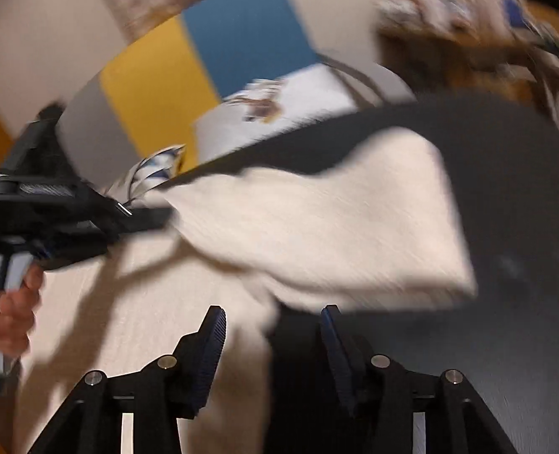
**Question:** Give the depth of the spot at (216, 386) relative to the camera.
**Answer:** 0.148 m

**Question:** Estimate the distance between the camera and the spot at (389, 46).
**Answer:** 0.894 m

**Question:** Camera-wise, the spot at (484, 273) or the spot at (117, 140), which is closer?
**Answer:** the spot at (484, 273)

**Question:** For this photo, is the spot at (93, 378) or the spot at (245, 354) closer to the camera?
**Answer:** the spot at (93, 378)

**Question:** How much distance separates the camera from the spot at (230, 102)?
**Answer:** 0.723 m

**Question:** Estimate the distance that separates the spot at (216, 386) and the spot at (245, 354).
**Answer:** 0.031 m

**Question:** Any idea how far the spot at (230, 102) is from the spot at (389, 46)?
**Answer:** 0.809 m

